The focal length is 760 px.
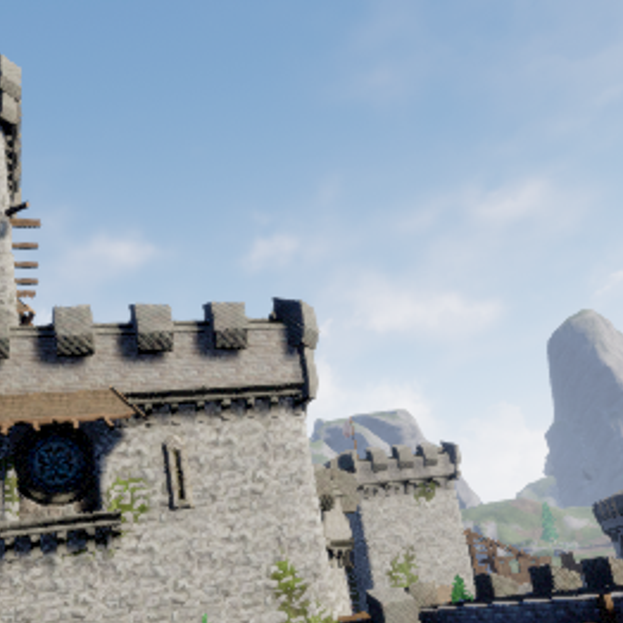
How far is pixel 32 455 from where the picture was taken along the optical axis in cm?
2664

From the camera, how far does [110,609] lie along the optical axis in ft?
80.9

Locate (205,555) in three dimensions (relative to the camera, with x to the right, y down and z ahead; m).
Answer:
(-3.92, 9.04, 26.62)

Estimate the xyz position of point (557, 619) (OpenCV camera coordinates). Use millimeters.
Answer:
(6981, 8935, 21445)

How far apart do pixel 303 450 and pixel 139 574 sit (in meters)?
8.04

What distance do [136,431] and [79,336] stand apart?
4.08m

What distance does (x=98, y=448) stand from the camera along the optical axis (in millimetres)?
26751

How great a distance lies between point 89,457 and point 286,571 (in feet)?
28.0

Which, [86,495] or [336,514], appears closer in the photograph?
[86,495]

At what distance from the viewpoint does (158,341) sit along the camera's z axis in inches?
1122

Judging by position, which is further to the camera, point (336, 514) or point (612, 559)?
point (336, 514)

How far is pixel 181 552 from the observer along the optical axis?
26339 millimetres

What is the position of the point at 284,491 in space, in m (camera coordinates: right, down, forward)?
(-1.12, 7.09, 28.71)

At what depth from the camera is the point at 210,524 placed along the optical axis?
89.1 ft

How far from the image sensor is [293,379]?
3034cm

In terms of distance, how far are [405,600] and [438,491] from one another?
41920mm

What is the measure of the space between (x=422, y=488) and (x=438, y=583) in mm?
8311

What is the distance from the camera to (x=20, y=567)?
24186mm

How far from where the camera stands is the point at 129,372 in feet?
91.9
